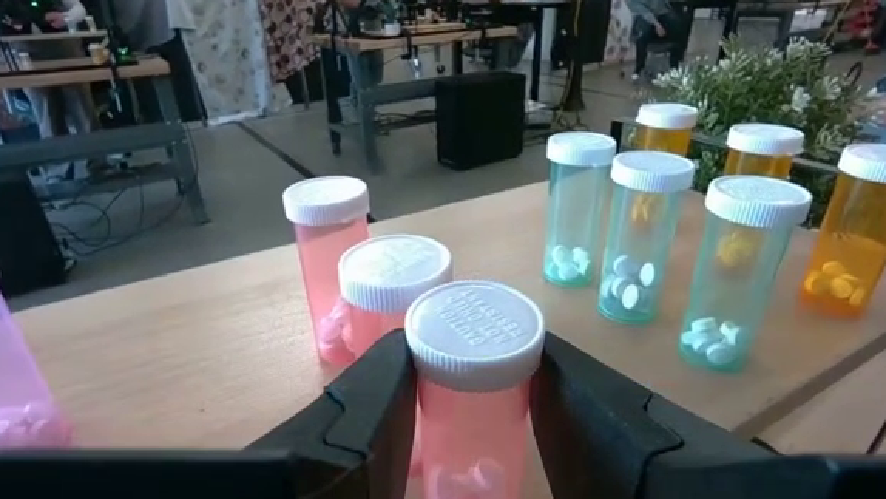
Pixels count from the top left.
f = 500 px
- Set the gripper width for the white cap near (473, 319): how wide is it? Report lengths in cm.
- 2.5 centimetres
